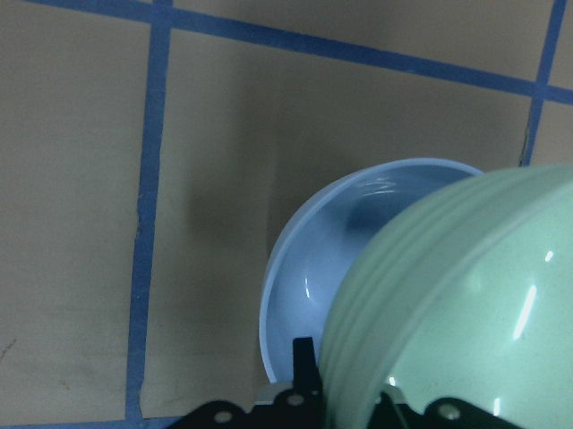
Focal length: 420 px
The range from the camera to the spot at [72, 84] is 21 cm.
Of the spot at [241, 416] and the spot at [149, 414], the more distant from the viewpoint is the spot at [149, 414].
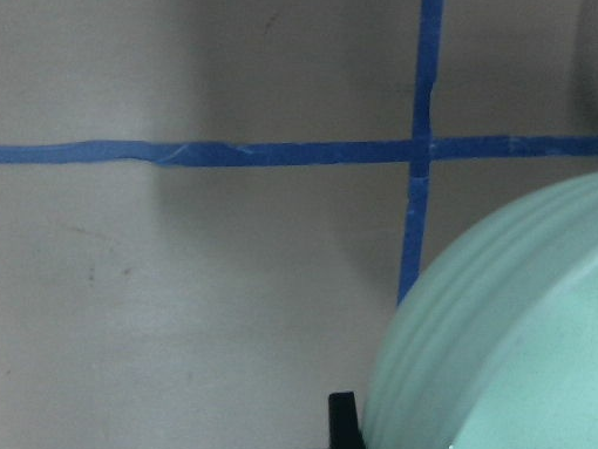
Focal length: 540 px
The range from the camera to the spot at [244, 291] is 27 cm.
Of the spot at [422, 443] and the spot at [265, 398], the more distant from the viewpoint is the spot at [265, 398].
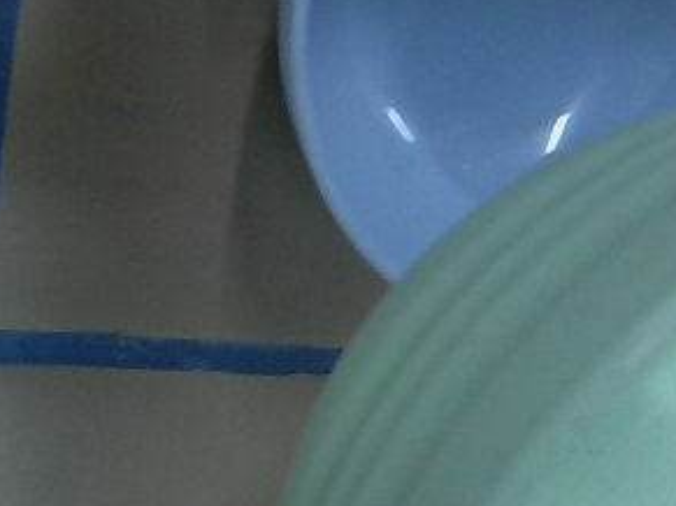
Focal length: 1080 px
The range from the camera to the spot at [386, 439] is 12 cm.
